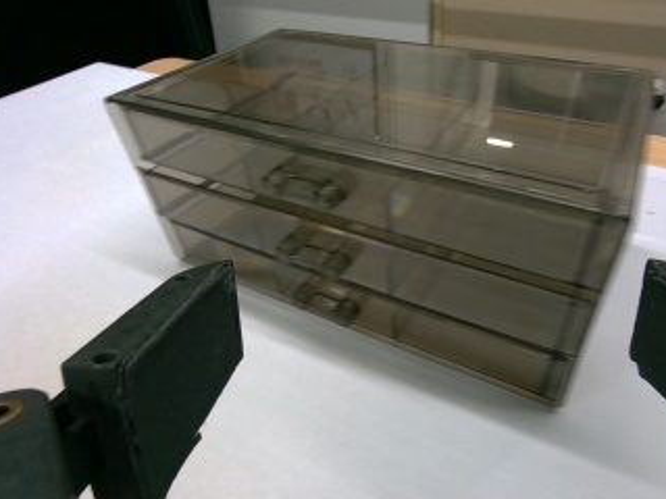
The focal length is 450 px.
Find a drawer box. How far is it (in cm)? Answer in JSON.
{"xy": [402, 175], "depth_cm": 16.1}
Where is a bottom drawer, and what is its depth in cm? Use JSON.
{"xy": [525, 369], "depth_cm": 19.2}
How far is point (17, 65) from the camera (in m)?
1.050
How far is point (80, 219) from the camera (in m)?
0.321
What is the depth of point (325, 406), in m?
0.203
